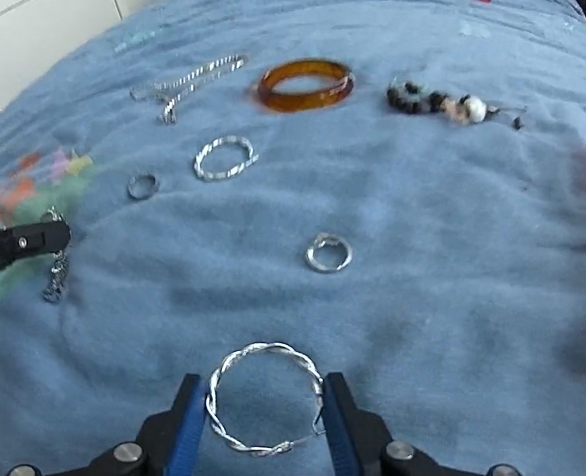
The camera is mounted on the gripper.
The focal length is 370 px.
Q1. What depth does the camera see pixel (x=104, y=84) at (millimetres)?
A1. 368

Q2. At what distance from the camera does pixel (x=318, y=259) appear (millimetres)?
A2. 163

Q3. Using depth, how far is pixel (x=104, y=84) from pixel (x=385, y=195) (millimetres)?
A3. 366

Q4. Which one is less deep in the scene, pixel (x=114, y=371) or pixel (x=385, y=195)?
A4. pixel (x=114, y=371)

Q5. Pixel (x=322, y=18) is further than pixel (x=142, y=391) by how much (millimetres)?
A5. 286

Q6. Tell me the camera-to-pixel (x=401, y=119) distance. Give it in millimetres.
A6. 223

